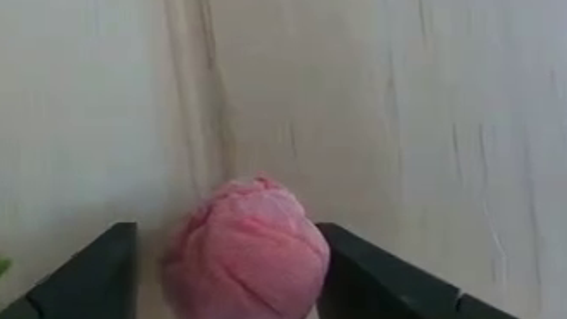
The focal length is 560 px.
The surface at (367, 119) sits 4.5 in from the camera.
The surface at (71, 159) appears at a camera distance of 4.2 in.
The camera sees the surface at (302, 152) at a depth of 4.4 in.
